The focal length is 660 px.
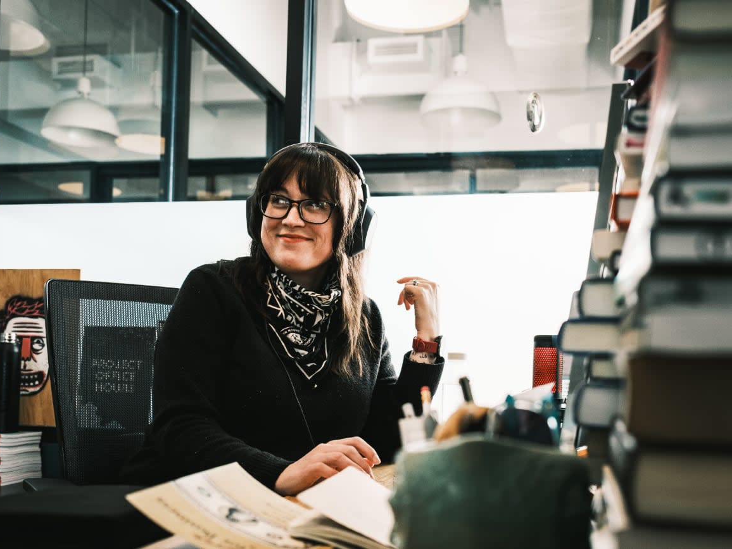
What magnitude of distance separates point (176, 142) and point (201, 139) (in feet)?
0.93

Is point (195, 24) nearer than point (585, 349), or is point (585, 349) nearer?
point (585, 349)

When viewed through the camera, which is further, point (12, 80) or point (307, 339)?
point (12, 80)

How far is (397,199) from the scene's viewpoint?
7.68 feet

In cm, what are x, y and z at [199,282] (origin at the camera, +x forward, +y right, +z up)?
(140, -36, -2)

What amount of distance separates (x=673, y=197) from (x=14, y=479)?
7.85ft

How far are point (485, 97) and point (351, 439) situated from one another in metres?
1.72

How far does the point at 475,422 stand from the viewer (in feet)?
1.63

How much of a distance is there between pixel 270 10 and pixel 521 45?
100 cm

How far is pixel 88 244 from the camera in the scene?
8.25 feet

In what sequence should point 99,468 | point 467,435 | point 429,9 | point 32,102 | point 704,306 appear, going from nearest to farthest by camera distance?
point 704,306
point 467,435
point 99,468
point 429,9
point 32,102

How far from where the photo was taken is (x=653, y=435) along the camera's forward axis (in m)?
0.35

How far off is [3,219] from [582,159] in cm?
222

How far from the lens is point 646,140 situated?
0.50m

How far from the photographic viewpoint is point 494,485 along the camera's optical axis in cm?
40

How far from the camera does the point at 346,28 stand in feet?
8.32

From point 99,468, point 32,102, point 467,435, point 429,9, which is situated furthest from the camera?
point 32,102

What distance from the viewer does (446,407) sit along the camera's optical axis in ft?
6.53

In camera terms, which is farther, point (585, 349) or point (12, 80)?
point (12, 80)

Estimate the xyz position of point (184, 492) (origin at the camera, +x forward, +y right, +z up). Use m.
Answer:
(0.54, -0.15, -0.18)

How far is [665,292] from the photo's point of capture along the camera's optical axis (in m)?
0.36

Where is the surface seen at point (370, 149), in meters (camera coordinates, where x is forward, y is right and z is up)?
(2.49, 0.02, 0.47)

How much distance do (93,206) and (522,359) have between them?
170cm
